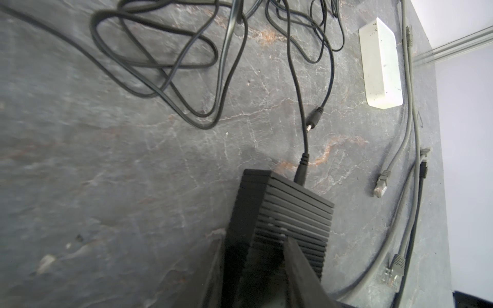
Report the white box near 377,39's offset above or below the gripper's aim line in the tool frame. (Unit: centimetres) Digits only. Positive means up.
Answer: 10.9
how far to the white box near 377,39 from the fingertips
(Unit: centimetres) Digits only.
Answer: 28.2
